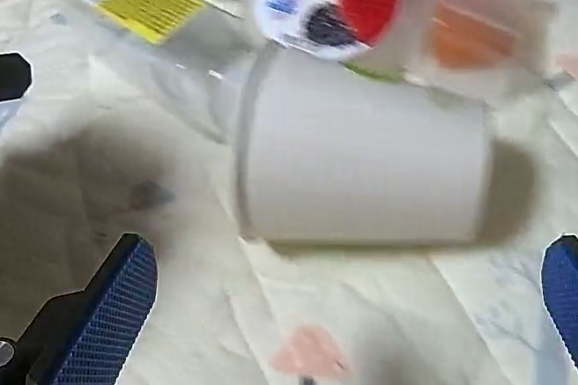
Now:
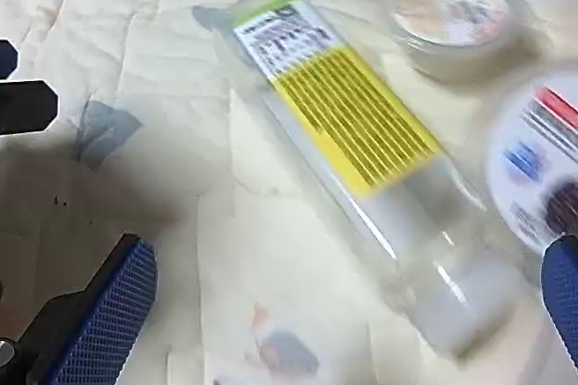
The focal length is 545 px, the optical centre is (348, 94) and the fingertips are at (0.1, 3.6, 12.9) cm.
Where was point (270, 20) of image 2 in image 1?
out of view
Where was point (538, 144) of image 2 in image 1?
out of view
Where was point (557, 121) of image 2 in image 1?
out of view
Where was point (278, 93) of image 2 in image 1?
[101, 13]
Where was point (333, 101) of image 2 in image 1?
[135, 2]
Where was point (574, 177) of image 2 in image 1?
[323, 3]
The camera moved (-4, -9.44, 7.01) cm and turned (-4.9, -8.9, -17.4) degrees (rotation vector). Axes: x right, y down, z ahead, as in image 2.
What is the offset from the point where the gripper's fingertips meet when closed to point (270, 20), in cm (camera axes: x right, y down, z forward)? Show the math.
Match in image 1: out of view, so can't triangulate
Depth by eye ≈ 22.1 cm
Right of the camera = (x − centre x) × depth / focal length = (270 − 348) × 22.1 / 545 = -3.2 cm
Down from the camera = (y − centre y) × depth / focal length = (20 − 94) × 22.1 / 545 = -3.0 cm
From the fingertips = (right, down, depth) − fingertips = (-3.2, -3.0, 22.1) − (0.1, 3.6, 12.9) = (-3.3, -6.6, 9.2) cm
Between the fingers? no
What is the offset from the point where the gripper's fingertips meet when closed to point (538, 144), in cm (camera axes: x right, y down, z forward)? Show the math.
Match in image 1: out of view, so can't triangulate
Depth by eye ≈ 19.6 cm
Right of the camera ≈ 7.2 cm
Down from the camera ≈ 1.9 cm
From the fingertips = (right, down, depth) − fingertips = (7.2, 1.9, 19.6) − (0.1, 3.6, 12.9) = (7.1, -1.7, 6.7) cm
Between the fingers? no
